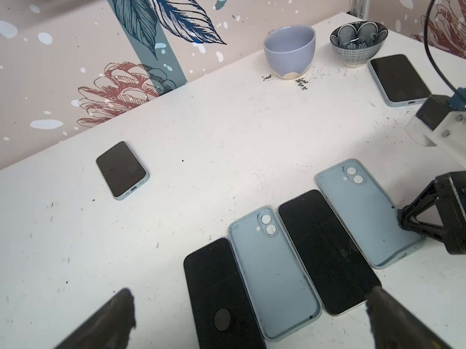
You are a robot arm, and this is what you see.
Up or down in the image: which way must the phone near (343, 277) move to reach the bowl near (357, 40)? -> Up.
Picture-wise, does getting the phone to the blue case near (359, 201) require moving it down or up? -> Up.
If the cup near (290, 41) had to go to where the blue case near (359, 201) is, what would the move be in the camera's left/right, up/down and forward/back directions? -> Right 6 cm, down 33 cm, back 22 cm.
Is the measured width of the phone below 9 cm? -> Yes.
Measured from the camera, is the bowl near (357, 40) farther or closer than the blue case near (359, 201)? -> Farther.
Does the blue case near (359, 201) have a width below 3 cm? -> No.
